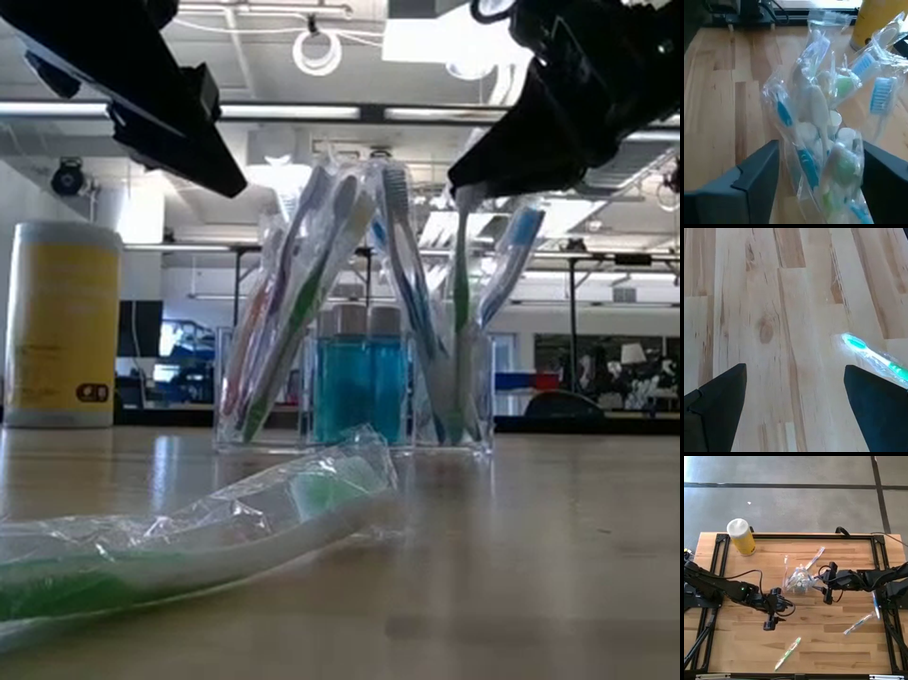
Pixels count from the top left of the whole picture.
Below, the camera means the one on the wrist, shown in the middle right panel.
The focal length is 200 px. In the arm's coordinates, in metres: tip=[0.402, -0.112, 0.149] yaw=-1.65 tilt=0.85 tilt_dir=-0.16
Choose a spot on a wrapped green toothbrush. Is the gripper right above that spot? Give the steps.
Wrapped green toothbrush: pixel (888, 368)
Where the gripper would land: (776, 414)
Error right in the image ≈ 0.141 m
Error up in the image ≈ 0.055 m
Image right, in the arm's axes = (cos(yaw), sin(yaw)) = (cos(-1.65), sin(-1.65)) = (-0.079, -0.997)
Image up, in the arm's axes = (-sin(yaw), cos(yaw)) = (0.997, -0.079)
Move = error right × image right + error up × image up = 0.141 × (-0.079, -0.997) + 0.055 × (0.997, -0.079) = (0.044, -0.145) m
Goal = tip + move = (0.402, -0.112) + (0.044, -0.145) = (0.446, -0.257) m
Length of the move = √(0.044² + (-0.145)²) = 0.152 m
Lined up (within 0.02 m)? 0.152 ≥ 0.02, so no
